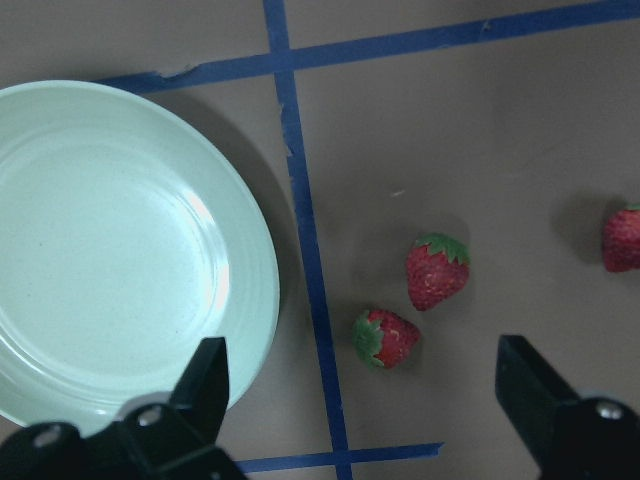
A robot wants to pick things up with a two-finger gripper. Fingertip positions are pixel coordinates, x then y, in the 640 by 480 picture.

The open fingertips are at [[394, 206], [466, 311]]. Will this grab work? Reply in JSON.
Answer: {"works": true}

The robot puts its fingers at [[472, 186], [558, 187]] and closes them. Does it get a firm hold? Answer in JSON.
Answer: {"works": false, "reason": "misses"}

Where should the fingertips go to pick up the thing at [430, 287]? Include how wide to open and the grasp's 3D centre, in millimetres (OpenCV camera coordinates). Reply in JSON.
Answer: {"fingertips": [[402, 224], [455, 296]], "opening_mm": 50, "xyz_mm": [54, 12, 247]}

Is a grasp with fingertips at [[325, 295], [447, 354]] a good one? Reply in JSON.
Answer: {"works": true}

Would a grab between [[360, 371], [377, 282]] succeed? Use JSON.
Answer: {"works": true}

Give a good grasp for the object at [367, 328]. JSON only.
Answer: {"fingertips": [[337, 332], [432, 333]]}

